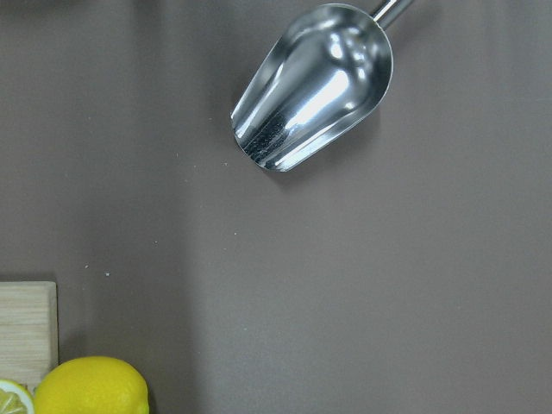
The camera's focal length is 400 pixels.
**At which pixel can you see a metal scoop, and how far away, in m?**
column 316, row 82, 0.34 m

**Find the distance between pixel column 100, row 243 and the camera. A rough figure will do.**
The camera is 0.35 m from pixel column 100, row 243.

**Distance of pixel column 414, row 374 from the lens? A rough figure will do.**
It's about 0.37 m away.

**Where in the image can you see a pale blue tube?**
No pale blue tube in view, so I can't say.

